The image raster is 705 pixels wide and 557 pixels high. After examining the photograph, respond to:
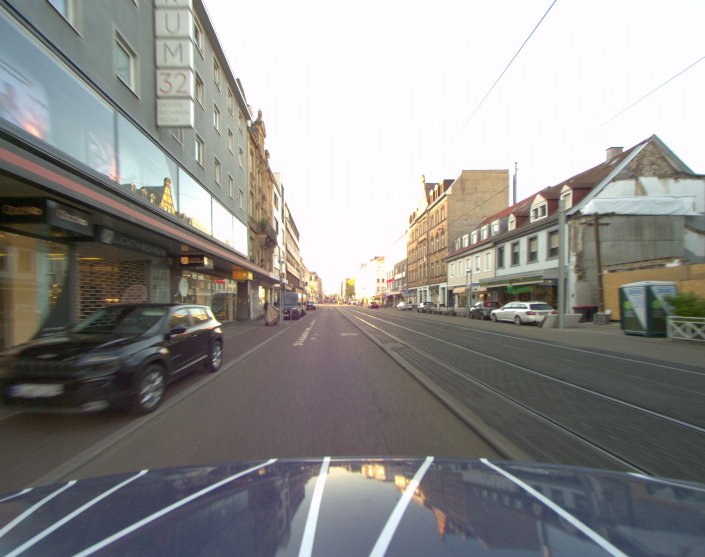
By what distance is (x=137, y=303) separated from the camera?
1012cm

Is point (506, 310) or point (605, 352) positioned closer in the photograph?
point (605, 352)

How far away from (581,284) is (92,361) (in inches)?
1010

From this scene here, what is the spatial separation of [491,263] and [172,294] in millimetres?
29893

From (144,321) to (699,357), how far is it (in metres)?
14.5

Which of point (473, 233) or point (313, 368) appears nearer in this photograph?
point (313, 368)

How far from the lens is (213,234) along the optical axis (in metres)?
15.5

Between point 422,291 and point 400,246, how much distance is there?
59.0 ft

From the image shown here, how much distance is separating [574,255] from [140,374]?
1000 inches

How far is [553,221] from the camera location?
2372 centimetres

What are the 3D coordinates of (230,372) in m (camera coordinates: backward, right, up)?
(-7.06, -3.03, -2.30)

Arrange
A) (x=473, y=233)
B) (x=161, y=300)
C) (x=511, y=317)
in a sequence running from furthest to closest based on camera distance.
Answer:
(x=473, y=233) → (x=511, y=317) → (x=161, y=300)

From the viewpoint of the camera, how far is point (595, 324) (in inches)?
772

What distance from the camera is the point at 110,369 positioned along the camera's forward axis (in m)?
3.35

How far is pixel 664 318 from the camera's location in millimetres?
13373

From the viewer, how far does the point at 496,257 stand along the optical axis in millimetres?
31623

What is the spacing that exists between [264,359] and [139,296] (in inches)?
216

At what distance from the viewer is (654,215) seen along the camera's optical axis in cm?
2221

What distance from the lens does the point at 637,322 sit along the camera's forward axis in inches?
546

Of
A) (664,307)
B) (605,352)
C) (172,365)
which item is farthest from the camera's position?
(664,307)

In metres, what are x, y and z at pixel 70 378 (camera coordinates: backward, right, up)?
(-3.09, -3.20, -1.12)

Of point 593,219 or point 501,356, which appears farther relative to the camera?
point 593,219

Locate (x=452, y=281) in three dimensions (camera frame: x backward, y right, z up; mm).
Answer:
(-42214, 13027, -585)
